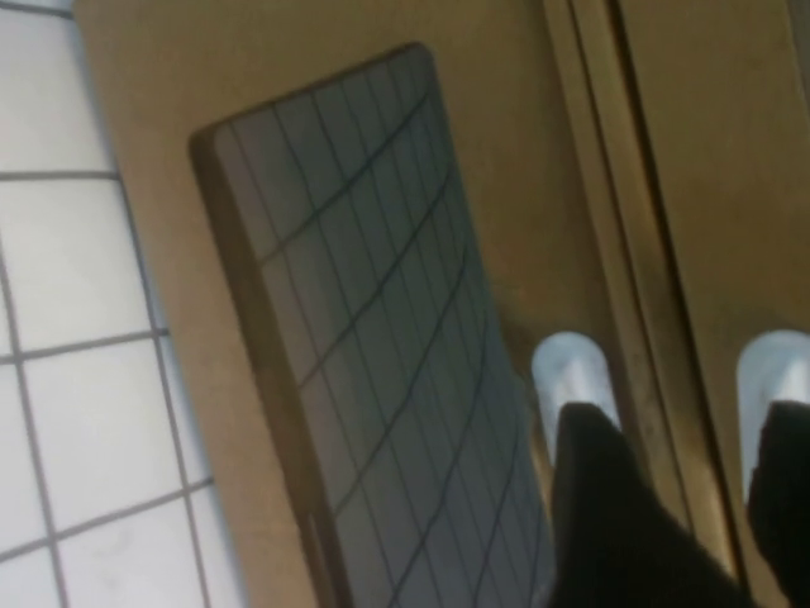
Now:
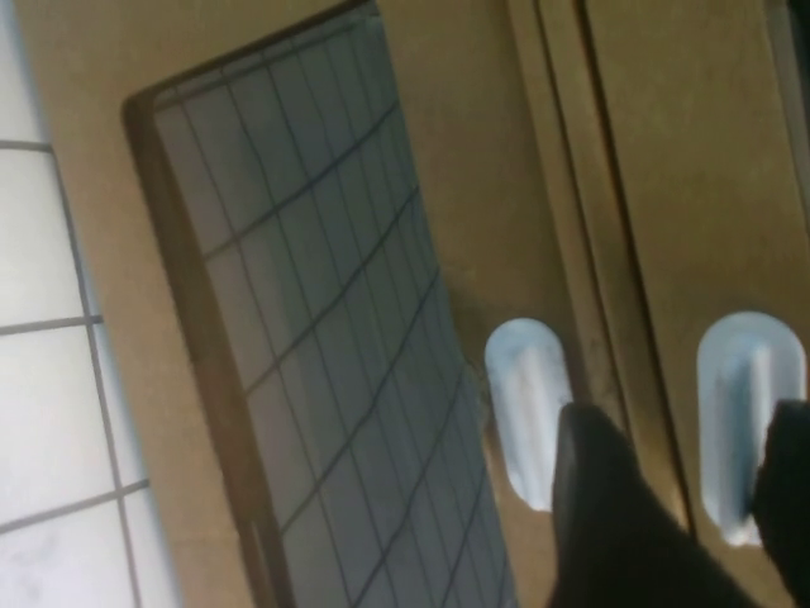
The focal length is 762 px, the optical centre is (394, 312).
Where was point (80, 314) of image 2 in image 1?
[147, 328]
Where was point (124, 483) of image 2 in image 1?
[190, 481]
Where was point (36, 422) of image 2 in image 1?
[113, 429]
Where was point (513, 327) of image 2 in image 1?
[558, 340]
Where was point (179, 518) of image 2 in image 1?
[242, 514]
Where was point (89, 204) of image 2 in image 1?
[156, 229]
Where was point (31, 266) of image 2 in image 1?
[103, 286]
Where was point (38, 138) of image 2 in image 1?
[106, 167]
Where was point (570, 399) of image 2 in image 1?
[612, 406]
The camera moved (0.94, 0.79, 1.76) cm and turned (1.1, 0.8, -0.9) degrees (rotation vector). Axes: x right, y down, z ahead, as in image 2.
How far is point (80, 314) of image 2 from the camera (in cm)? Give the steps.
Same point in image 1: (147, 328)
Lens distortion: small
With the camera's turn undone = (147, 328) rotated by (-1.1, -0.8, 0.9) degrees = (135, 339)
Shift in x = 135 - 80 = 55 px
Pixels from centre = 135 - 394 = -259 px
Depth = (focal length * move right - pixels from centre * move ahead) / shift = (762 * 0.94 - (-259) * 1.76) / 55 = (716.28 - (-455.84)) / 55 = 1172.12 / 55 = 21.3 cm
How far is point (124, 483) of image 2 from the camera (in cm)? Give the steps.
Same point in image 1: (190, 481)
Lens distortion: small
With the camera's turn undone = (190, 481) rotated by (-1.1, -0.8, 0.9) degrees = (175, 494)
Shift in x = 175 - 124 = 51 px
Pixels from centre = 175 - 394 = -219 px
Depth = (focal length * move right - pixels from centre * move ahead) / shift = (762 * 0.94 - (-219) * 1.76) / 51 = (716.28 - (-385.44)) / 51 = 1101.72 / 51 = 21.6 cm
